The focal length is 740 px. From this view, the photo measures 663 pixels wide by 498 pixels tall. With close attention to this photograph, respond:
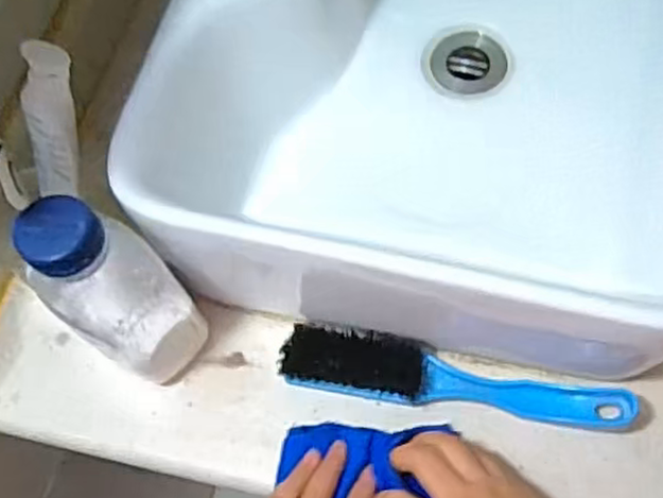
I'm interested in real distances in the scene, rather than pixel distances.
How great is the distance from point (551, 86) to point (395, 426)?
278 millimetres

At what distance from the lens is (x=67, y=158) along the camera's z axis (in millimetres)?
451

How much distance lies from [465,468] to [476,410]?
65mm

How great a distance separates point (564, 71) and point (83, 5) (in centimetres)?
38.2

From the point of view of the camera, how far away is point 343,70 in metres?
0.569

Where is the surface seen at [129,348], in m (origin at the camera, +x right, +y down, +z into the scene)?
(-0.117, 0.059, 0.448)

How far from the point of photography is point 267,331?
51.0 cm

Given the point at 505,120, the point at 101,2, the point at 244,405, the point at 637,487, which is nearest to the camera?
the point at 637,487

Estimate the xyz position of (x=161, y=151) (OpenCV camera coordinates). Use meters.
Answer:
(-0.098, -0.057, 0.445)

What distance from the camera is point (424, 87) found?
0.575 m

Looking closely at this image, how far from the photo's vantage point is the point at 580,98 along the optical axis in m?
0.535

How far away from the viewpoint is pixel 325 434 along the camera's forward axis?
18.85 inches

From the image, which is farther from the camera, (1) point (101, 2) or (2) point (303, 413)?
(1) point (101, 2)

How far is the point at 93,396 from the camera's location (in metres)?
0.518

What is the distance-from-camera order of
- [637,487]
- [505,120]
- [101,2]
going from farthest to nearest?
[101,2]
[505,120]
[637,487]

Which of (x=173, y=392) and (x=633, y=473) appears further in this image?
(x=173, y=392)

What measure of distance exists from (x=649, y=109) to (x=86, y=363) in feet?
1.409

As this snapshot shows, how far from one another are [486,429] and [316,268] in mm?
161

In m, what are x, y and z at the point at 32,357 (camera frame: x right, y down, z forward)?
(-0.205, 0.075, 0.531)

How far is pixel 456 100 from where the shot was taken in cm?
57.0

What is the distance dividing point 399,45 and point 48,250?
1.065 ft

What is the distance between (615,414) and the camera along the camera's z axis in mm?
460
